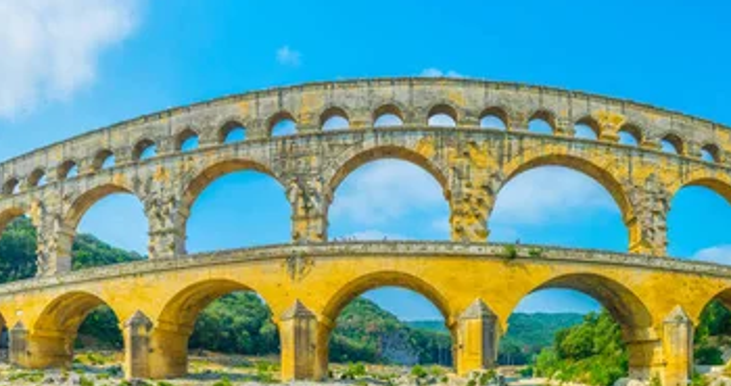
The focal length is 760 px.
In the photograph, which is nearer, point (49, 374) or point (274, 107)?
point (49, 374)

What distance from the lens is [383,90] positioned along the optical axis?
37.4 m

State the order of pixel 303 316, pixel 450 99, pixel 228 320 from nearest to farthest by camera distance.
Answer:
pixel 303 316
pixel 450 99
pixel 228 320

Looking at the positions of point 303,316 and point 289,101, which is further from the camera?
point 289,101

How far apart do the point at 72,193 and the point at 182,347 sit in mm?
12461

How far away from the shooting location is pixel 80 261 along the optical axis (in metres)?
60.0

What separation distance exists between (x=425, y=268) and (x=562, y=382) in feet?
87.4

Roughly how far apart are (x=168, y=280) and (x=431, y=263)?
11277 millimetres

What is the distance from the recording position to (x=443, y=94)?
1471 inches

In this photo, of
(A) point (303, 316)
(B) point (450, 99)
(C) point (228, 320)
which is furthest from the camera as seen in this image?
(C) point (228, 320)

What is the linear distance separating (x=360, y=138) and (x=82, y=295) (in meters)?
14.5

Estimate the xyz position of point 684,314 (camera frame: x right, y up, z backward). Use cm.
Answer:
(1344, -513, -3111)

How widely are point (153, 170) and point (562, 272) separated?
2083 centimetres

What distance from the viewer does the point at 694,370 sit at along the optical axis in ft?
106

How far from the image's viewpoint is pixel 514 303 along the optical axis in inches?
1180

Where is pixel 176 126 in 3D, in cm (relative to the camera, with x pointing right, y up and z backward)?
(-968, 348, -4039)

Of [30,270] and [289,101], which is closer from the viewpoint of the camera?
[289,101]

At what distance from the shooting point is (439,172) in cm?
3451

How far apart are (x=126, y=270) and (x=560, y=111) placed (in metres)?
21.6

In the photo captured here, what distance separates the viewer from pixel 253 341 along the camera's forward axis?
57996mm

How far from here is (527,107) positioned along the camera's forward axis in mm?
37175

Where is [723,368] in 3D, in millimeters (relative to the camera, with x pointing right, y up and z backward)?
(16187, -7951, -33216)

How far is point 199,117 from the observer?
39.9 m
